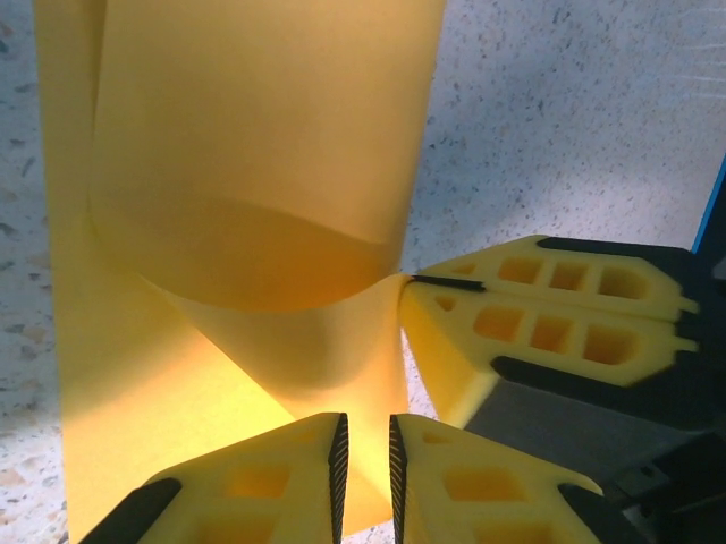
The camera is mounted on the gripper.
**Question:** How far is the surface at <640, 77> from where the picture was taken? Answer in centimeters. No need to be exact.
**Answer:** 24 cm

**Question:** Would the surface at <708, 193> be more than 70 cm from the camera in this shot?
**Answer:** No

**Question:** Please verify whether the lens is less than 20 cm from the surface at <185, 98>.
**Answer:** Yes

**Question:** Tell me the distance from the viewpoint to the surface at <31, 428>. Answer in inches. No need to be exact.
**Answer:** 3 in

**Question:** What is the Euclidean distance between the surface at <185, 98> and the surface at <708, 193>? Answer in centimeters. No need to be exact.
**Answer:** 52 cm

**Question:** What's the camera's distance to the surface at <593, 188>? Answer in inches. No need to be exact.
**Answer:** 9 in

